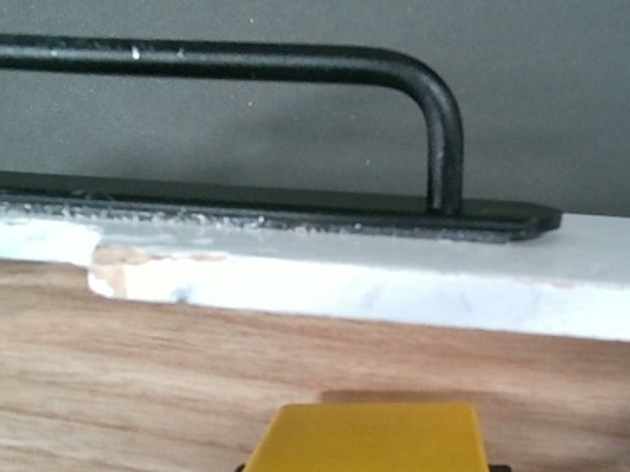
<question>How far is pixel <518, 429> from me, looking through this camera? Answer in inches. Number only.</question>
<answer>6.6</answer>
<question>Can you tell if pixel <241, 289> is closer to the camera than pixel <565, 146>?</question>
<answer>yes</answer>
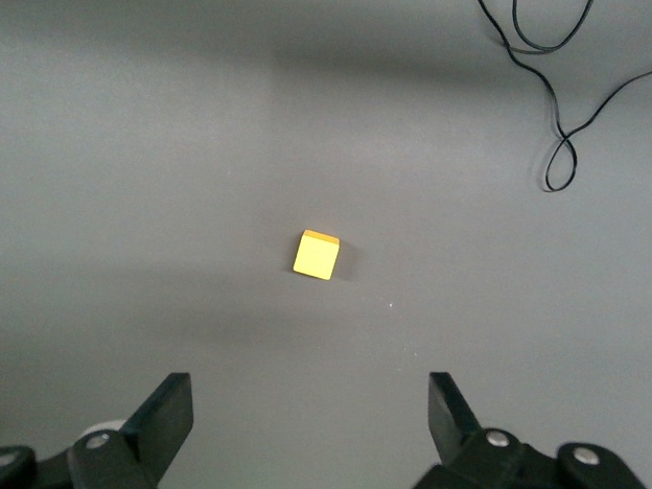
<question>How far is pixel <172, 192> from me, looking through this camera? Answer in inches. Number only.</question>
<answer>22.5</answer>
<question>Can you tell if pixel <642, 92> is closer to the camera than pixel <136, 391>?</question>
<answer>yes</answer>
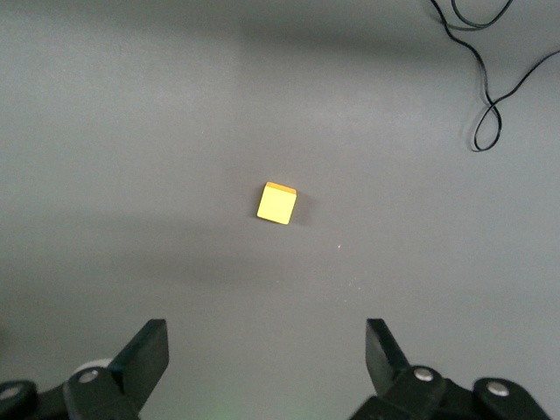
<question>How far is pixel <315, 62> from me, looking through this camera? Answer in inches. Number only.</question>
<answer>20.8</answer>
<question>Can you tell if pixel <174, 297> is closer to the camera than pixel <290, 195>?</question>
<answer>no</answer>
